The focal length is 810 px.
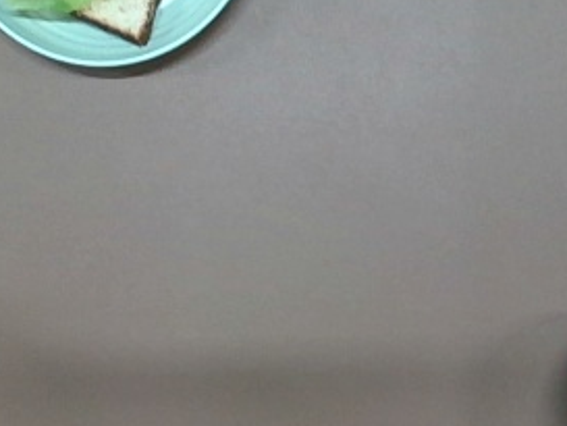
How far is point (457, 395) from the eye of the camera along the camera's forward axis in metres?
0.543

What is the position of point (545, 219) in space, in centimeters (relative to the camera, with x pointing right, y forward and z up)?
(17.2, 53.7, -0.5)

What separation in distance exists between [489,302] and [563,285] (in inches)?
1.98

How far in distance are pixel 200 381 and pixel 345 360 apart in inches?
3.98

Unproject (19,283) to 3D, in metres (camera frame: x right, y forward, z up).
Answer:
(-0.181, 0.546, -0.049)

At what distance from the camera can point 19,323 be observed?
54.7 centimetres

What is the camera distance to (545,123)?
0.534 meters

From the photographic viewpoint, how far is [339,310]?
21.35 inches

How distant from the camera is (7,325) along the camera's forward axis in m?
0.548

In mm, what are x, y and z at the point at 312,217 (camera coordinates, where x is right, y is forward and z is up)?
(19, 540, -4)

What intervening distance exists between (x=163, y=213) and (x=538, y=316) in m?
0.261

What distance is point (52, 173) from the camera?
54.2 cm

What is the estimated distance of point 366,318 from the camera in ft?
1.779

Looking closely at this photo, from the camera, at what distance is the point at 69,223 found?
1.784 feet

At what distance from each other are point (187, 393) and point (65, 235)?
5.37 inches

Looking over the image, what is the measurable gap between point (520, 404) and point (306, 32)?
0.286m

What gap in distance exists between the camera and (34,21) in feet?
1.731

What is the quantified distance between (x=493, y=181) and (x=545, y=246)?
0.055m
